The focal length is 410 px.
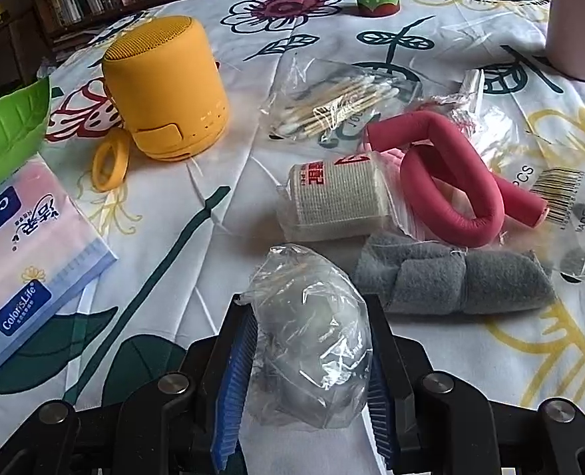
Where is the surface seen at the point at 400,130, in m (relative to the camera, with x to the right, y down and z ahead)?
(0.051, -0.050, 0.185)

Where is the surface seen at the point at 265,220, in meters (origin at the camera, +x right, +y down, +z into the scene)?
(-0.014, -0.009, 0.214)

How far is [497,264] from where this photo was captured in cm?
14.5

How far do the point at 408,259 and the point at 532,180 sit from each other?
0.322ft

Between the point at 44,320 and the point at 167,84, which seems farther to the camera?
the point at 167,84

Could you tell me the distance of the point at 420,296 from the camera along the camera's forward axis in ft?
0.494

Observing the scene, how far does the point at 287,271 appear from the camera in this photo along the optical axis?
11.4 centimetres

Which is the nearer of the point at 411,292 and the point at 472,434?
the point at 472,434

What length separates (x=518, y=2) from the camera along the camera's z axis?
34.7cm

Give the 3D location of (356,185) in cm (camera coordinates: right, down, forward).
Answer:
(2.7, -2.2, 17.1)

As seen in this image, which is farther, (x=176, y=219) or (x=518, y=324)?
(x=176, y=219)

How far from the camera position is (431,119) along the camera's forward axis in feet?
0.585

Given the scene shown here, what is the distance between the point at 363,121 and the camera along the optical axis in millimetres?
250

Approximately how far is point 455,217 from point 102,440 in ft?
0.497

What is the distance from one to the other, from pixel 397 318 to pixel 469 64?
0.221 m

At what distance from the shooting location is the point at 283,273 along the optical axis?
11.4cm

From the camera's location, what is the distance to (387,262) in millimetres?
164

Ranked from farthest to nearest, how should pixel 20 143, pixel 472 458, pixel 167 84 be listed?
pixel 20 143 > pixel 167 84 > pixel 472 458

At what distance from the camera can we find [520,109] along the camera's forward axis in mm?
233

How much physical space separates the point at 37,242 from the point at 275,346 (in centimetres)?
14.3

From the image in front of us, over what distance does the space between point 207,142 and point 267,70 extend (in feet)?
0.331

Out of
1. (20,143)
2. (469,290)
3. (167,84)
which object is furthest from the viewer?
(20,143)
